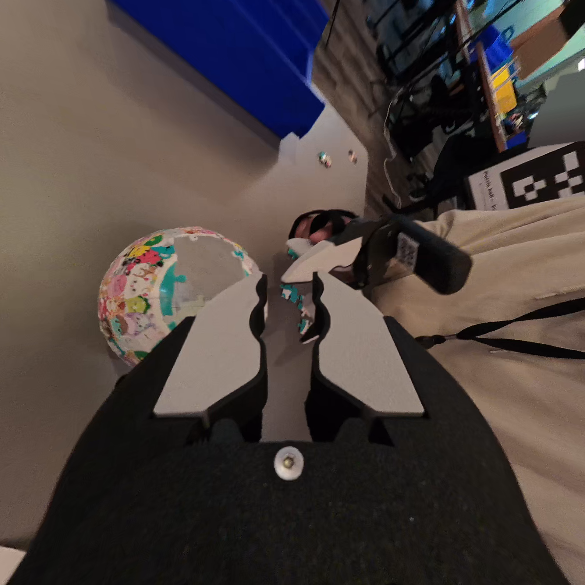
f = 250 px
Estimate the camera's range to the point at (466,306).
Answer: About 388 mm
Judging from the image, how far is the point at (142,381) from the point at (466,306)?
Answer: About 450 mm
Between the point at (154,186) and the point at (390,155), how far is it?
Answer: About 2909 mm
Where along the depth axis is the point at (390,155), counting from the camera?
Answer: About 2583 mm
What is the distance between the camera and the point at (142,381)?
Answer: About 69 mm
